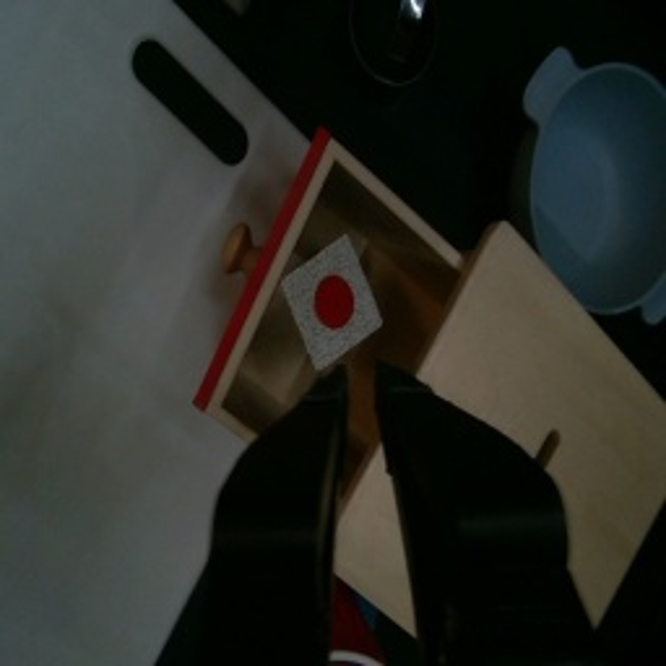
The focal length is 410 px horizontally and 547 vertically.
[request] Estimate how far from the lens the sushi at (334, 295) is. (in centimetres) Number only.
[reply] 21.0
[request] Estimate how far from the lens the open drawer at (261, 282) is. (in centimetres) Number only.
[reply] 19.2
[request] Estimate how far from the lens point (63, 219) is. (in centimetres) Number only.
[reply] 25.7
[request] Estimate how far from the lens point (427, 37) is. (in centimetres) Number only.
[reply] 27.8
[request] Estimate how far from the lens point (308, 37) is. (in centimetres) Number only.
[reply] 27.8
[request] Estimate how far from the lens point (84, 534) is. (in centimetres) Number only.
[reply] 28.1
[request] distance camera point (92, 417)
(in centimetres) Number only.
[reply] 27.3
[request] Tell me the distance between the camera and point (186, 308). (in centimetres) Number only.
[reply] 27.9
